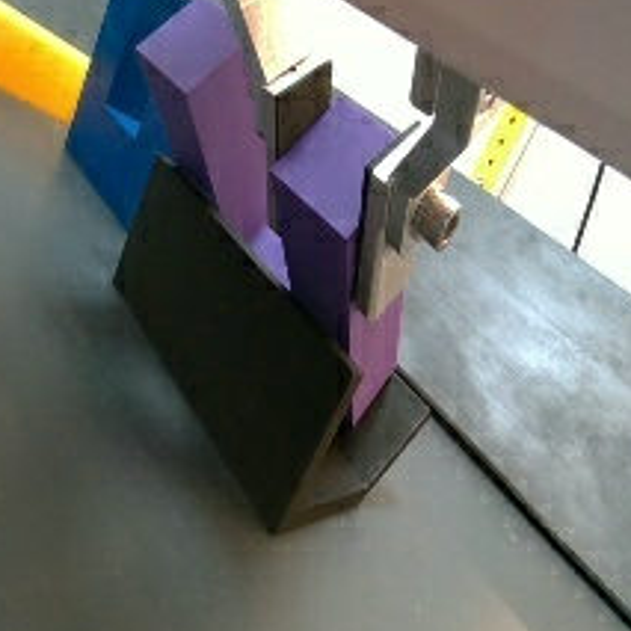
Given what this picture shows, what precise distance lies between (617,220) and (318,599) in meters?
0.584

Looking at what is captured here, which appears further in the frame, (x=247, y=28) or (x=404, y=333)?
(x=404, y=333)

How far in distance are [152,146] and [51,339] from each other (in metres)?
0.128

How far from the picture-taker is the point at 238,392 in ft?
0.525

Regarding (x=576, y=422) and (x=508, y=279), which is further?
(x=508, y=279)

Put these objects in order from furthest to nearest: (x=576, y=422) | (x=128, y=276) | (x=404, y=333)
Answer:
1. (x=404, y=333)
2. (x=576, y=422)
3. (x=128, y=276)

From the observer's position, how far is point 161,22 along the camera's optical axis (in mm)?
288

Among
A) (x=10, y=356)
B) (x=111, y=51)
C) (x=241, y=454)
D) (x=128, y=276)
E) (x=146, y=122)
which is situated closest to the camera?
(x=10, y=356)

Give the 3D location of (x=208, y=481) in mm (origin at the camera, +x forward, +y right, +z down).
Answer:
(147, -34, 40)

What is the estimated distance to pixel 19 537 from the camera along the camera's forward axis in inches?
3.77

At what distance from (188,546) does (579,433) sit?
12.43 inches

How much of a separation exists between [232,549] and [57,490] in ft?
0.158

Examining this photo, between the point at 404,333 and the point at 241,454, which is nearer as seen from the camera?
the point at 241,454

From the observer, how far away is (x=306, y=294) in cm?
15.4

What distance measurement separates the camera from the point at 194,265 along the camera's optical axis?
178 mm

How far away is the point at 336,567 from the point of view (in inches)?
6.06

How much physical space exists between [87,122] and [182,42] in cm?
16.7

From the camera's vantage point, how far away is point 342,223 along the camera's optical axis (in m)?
0.124

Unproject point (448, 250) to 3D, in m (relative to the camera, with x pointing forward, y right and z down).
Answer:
(0.440, 0.125, -0.046)

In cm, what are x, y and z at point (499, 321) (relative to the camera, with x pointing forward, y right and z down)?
(39.5, 15.5, 0.4)

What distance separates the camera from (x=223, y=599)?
11.6 centimetres

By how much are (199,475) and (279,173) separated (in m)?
0.075

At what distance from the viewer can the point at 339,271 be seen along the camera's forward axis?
0.433 feet
